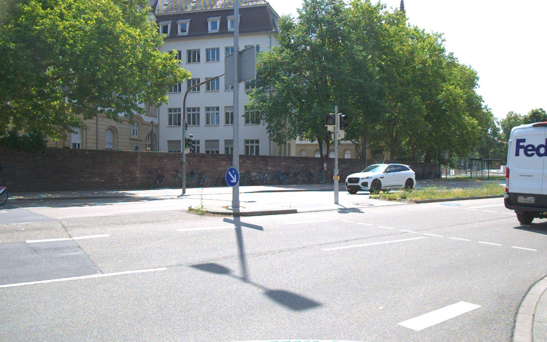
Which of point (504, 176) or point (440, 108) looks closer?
point (504, 176)

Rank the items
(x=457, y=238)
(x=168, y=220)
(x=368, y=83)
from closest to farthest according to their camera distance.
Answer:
1. (x=457, y=238)
2. (x=168, y=220)
3. (x=368, y=83)

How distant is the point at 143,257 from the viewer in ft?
24.4

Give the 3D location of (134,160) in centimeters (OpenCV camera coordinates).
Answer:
(-879, -62, 2938)

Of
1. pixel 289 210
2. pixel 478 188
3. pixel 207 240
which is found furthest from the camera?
pixel 478 188

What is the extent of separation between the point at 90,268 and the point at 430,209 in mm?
12280

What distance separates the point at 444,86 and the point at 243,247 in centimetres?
4538

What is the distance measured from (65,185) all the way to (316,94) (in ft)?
69.1

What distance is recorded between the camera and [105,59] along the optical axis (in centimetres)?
2221

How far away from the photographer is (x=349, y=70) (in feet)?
126

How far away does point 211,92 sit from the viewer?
51533 millimetres

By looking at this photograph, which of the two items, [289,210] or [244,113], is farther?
[244,113]

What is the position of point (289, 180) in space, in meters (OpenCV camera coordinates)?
(1.36, 0.72, 38.87)

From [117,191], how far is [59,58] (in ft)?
29.2

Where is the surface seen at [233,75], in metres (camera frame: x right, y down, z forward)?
(-1.26, -2.88, 14.73)

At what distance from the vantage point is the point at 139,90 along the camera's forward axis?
2359 cm

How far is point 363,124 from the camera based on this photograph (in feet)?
152

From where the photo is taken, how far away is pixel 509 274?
6.76 m

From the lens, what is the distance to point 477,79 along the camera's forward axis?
74.9 meters

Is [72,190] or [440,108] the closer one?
[72,190]

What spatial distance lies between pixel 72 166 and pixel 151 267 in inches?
875

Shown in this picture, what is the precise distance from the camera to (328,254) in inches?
316

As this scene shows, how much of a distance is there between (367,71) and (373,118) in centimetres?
463
